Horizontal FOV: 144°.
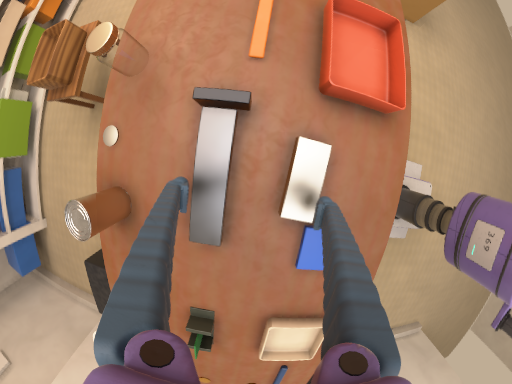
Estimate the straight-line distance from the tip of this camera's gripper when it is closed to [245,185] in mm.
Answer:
65

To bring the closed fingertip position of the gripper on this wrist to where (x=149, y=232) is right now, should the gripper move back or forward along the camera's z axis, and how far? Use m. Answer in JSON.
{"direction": "back", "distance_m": 0.191}

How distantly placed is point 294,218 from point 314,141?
134 millimetres

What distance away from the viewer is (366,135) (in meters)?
0.345

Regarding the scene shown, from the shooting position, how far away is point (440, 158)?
1.122 metres

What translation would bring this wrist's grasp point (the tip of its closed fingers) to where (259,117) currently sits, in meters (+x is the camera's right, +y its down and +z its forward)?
(0.012, -0.144, 0.036)

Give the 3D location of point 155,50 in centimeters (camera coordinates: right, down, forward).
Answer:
(-20.4, -28.7, 30.7)

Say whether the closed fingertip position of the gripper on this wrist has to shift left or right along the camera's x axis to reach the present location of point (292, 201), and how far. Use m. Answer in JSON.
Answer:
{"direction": "right", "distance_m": 0.067}

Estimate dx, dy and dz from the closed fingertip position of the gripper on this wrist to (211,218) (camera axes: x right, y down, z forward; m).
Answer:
(-0.071, 0.031, 0.042)

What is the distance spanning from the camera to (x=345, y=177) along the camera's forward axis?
36.0 cm

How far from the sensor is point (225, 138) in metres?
0.320

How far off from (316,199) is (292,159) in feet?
0.260

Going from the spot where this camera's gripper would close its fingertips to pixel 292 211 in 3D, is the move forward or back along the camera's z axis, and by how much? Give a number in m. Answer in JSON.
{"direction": "forward", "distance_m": 0.037}

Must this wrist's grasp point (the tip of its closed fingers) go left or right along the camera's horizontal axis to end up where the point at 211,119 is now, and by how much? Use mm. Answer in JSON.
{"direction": "left", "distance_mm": 67}

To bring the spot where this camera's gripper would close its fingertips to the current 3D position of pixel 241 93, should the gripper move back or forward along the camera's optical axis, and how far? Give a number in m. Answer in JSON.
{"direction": "back", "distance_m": 0.023}

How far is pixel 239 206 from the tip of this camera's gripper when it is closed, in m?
0.071

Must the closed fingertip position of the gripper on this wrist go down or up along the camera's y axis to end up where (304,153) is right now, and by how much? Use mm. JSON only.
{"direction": "up", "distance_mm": 77}

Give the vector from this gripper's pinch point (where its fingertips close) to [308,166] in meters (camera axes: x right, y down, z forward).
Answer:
(0.092, -0.056, 0.023)

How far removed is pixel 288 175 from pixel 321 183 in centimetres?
5.8

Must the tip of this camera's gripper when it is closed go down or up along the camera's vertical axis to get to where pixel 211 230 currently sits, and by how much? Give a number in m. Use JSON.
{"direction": "down", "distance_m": 0.053}
